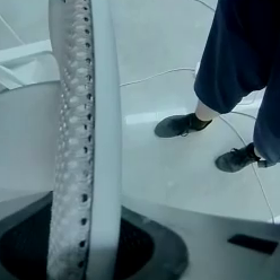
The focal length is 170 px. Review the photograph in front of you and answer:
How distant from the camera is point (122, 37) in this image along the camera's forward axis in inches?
37.90

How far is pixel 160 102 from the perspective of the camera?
0.92 metres

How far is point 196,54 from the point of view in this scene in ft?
3.23

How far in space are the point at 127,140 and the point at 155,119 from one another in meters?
0.17

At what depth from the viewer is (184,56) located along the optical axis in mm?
975

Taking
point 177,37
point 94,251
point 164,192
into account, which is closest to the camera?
point 94,251

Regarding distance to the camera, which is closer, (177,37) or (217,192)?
(217,192)

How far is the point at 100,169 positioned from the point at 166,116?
86.3cm

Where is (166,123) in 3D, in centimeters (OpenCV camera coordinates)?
(12.8, -7.7, 86.7)

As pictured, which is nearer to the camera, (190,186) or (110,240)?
(110,240)

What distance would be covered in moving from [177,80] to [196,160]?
42.2cm

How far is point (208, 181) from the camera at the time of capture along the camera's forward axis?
876 millimetres

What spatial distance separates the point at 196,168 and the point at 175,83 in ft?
1.45

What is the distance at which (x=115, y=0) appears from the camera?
3.329ft

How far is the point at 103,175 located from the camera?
0.07 metres

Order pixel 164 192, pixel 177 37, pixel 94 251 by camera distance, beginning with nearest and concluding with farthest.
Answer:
pixel 94 251
pixel 164 192
pixel 177 37

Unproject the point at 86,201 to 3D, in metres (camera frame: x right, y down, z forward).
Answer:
(-0.019, 0.025, 0.064)

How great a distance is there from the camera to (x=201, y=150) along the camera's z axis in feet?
2.94

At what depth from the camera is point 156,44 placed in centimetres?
97.2

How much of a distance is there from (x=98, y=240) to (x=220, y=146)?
947 millimetres

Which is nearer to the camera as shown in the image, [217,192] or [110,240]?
[110,240]

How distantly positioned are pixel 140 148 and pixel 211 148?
1.165 feet

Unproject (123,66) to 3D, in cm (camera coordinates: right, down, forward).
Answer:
(-7.3, -41.9, 93.2)
